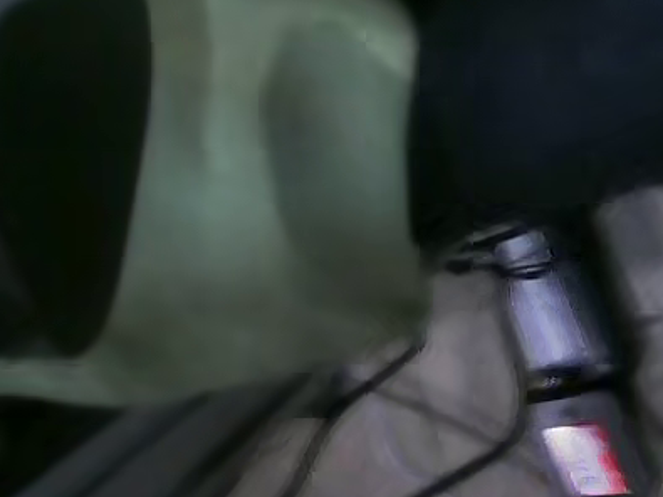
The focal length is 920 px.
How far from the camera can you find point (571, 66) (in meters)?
0.13

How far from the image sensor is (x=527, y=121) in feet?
0.43

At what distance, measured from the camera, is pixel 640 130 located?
126mm

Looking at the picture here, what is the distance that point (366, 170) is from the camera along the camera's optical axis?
141mm

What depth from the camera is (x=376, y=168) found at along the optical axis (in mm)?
140

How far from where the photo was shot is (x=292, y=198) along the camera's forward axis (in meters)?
0.14

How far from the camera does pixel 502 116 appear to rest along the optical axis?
0.439ft

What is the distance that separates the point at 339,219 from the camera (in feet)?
0.48

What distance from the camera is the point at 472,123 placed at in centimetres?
13.6

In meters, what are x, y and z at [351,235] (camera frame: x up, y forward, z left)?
(0.002, 0.146, -0.004)
